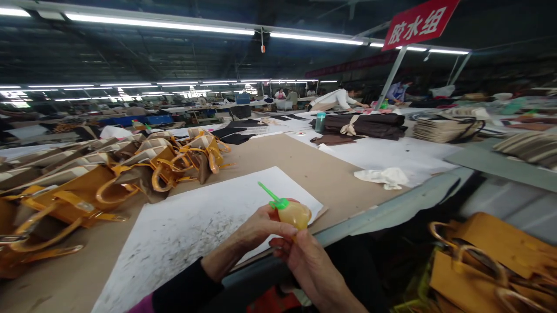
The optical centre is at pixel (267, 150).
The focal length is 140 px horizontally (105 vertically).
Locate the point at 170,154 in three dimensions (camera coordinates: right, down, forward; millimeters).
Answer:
(-417, 22, 579)

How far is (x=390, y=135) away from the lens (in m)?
0.97

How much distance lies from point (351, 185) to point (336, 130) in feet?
2.59

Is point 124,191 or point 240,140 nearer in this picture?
point 124,191

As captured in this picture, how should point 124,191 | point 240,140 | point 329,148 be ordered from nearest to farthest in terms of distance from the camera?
point 124,191 < point 329,148 < point 240,140

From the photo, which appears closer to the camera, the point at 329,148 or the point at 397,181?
the point at 397,181

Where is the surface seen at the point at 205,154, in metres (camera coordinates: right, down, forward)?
(-0.257, 0.022, 0.562)

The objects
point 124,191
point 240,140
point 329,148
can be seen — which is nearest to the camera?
point 124,191

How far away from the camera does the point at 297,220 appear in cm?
24.1

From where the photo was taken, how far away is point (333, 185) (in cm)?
50.5

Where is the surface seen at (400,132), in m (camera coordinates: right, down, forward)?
(0.956, -0.177, 0.971)

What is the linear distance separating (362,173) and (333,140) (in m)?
0.47

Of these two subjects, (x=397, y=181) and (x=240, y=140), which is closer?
(x=397, y=181)

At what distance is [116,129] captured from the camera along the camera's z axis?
1.22 meters

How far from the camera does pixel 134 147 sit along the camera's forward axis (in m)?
0.66

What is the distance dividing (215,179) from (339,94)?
2349 millimetres

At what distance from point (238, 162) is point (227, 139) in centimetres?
45.6

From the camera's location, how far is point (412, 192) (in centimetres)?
45.9

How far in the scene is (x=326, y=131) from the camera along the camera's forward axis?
3.830 ft

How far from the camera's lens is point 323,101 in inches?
85.00

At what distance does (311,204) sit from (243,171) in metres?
0.35

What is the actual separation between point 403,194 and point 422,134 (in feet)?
2.77

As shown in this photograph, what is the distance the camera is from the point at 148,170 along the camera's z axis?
1.576 feet
